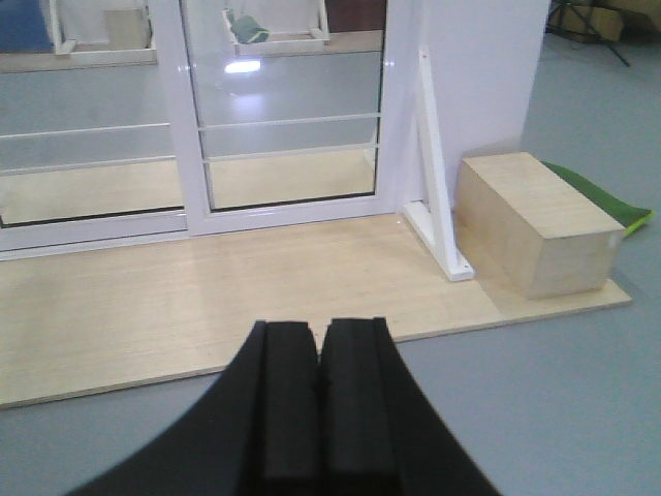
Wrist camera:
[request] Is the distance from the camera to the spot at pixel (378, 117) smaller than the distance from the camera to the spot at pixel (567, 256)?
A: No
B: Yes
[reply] A: No
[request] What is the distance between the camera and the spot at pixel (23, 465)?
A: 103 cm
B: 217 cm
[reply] A: 103 cm
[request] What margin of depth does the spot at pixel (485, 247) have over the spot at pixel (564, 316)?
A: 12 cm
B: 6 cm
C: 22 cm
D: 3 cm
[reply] C: 22 cm
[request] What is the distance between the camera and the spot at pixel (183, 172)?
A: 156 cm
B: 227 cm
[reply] A: 156 cm
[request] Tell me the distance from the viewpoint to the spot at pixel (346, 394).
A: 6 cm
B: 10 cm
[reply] B: 10 cm
